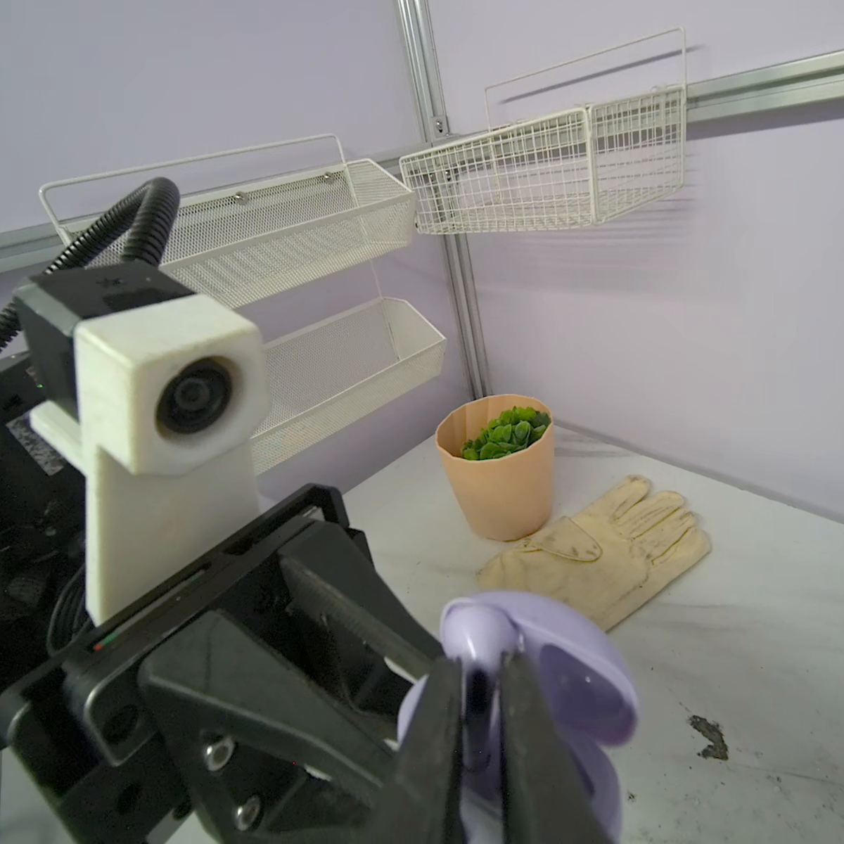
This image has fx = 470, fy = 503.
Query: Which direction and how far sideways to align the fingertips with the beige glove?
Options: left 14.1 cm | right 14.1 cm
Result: right 14.1 cm
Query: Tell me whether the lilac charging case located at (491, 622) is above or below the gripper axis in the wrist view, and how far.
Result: up 0.5 cm
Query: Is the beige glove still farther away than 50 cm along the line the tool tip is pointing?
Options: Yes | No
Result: No
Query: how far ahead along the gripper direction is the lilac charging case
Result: 0.8 cm
